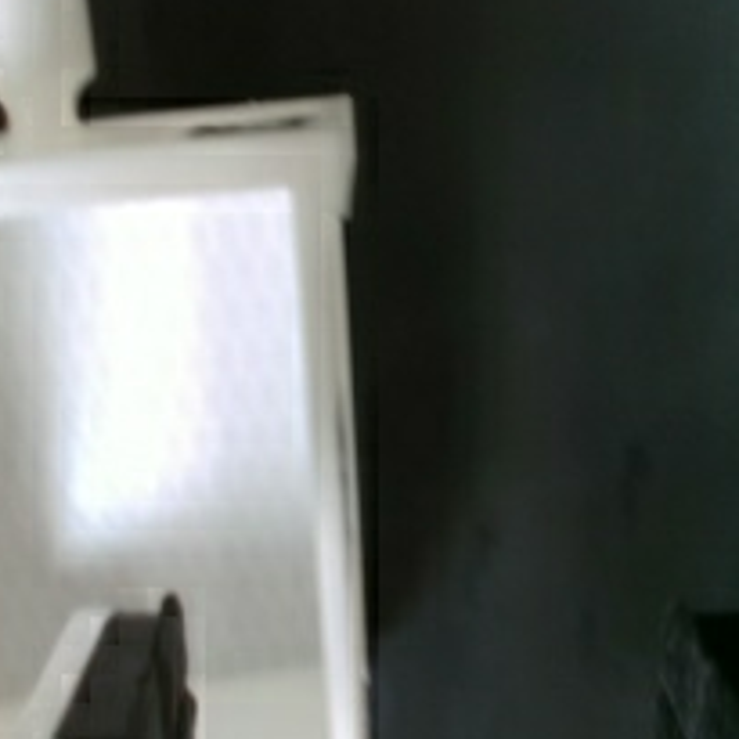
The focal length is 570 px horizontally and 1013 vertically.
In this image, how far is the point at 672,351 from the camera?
0.139 metres

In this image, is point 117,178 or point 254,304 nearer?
point 117,178

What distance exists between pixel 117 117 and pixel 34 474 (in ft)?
0.181

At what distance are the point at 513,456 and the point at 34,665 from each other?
5.05 inches

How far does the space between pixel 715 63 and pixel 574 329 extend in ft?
0.149

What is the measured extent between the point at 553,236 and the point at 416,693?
0.077 metres

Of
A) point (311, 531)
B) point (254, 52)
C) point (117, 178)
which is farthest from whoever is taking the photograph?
point (311, 531)

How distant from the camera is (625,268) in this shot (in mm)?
135

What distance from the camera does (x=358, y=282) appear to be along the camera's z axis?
0.444ft

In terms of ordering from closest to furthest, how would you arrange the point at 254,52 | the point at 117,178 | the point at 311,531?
the point at 117,178
the point at 254,52
the point at 311,531

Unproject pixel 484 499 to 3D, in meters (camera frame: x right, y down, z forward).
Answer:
(0.030, 0.019, 0.146)

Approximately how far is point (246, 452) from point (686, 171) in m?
0.112

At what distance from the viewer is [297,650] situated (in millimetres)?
152

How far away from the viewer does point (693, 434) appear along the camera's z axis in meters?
0.143

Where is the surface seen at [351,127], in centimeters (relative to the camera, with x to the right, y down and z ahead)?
(-0.4, -3.1, 12.9)

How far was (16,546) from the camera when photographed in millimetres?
147

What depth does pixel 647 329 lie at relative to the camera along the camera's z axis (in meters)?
0.138

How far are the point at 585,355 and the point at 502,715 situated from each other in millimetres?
61

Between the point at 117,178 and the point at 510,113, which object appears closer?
the point at 117,178

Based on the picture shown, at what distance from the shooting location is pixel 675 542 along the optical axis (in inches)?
5.84

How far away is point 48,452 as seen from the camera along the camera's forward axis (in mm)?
142

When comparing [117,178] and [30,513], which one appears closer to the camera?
[117,178]

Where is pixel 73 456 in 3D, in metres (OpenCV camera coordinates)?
(-0.072, 0.012, 0.143)
